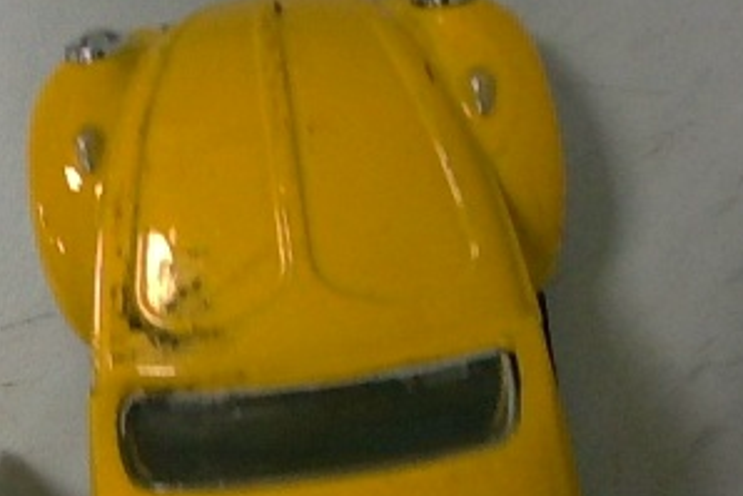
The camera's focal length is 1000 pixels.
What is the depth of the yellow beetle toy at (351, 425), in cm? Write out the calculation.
Actual size: about 3.6 cm
Opposite edges: (90, 458), (556, 400)
Size in pixels = sqrt((556 - 90)^2 + (458 - 400)^2) = 470 px
Depth = focal length * actual size / size in pixels = 1000 * 3.6 / 470 = 7.7 cm
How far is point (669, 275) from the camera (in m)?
0.101
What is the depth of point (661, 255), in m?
0.101
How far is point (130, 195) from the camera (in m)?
0.077
